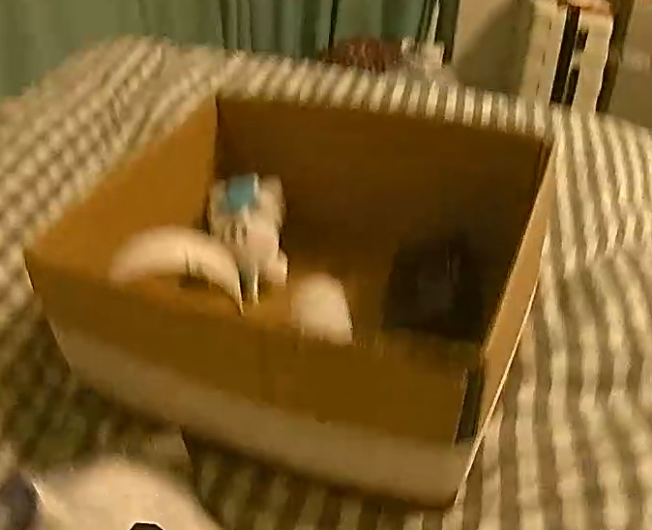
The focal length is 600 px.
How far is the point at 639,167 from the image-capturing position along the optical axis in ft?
1.605

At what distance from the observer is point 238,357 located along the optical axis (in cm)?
22.2

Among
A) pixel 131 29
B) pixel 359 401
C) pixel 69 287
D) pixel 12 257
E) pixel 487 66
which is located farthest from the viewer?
pixel 487 66

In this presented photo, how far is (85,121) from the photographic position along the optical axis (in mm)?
440

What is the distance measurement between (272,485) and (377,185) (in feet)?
0.636

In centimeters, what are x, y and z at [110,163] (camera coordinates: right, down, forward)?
(-16.5, -8.2, 43.8)

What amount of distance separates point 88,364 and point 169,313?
0.089m

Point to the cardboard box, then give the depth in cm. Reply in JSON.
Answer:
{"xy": [282, 391], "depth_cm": 22.5}

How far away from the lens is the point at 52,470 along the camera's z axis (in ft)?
0.918

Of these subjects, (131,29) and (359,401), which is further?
(131,29)

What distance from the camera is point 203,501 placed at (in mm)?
263

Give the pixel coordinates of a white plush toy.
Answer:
[236, 243]

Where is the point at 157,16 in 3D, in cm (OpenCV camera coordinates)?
(-51.9, -77.5, 167.5)

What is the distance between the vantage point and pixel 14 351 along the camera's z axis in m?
0.310

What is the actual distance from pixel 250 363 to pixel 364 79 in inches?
18.13

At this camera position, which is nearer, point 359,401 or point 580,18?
point 359,401

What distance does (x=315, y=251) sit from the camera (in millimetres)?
399

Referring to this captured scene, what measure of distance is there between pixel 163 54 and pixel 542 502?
1.669ft

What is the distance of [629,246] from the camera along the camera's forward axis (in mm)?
409
